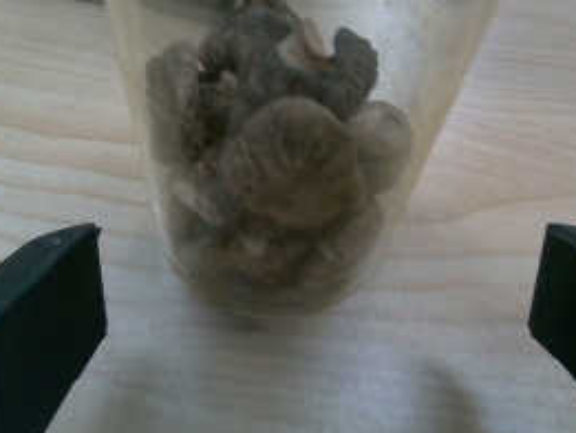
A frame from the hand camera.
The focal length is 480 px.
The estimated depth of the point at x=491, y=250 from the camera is 14 cm.
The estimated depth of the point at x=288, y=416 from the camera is 10 cm.
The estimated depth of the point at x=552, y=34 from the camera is 20 cm.
